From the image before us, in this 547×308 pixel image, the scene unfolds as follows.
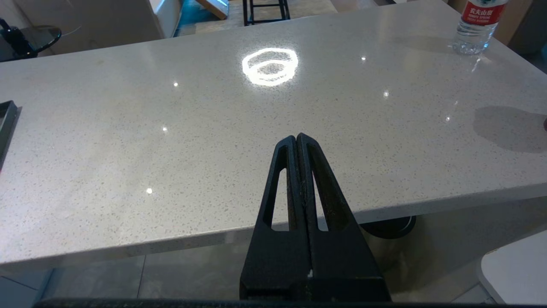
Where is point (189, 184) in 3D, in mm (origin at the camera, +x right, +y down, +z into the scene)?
(-123, 38, 402)

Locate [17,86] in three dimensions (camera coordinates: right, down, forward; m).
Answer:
(-0.601, -0.168, 0.641)

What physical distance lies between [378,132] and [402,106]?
0.260 ft

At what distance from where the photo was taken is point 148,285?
1.095 meters

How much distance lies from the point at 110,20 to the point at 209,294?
6.348ft

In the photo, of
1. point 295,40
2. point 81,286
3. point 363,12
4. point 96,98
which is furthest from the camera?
point 81,286

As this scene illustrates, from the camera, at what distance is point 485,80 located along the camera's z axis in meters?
0.489

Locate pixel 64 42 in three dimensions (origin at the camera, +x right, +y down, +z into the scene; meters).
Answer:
(-1.521, -0.839, 1.978)

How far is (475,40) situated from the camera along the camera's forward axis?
0.522 metres

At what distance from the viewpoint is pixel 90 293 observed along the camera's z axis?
112.0 cm

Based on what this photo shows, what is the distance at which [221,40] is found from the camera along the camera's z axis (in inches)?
27.29

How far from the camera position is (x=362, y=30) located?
0.652 metres

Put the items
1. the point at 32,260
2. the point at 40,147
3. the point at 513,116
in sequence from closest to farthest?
the point at 32,260 → the point at 513,116 → the point at 40,147

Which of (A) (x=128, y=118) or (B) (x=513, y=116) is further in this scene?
(A) (x=128, y=118)

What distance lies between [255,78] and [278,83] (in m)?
0.056

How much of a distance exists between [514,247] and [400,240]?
54.4 cm

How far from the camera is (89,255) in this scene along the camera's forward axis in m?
0.354

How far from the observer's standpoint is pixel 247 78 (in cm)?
56.8

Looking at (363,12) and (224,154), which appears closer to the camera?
(224,154)

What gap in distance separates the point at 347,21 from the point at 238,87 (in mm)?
357

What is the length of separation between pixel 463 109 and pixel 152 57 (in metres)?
0.669

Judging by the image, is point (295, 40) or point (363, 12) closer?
point (295, 40)

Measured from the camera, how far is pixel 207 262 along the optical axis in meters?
1.133
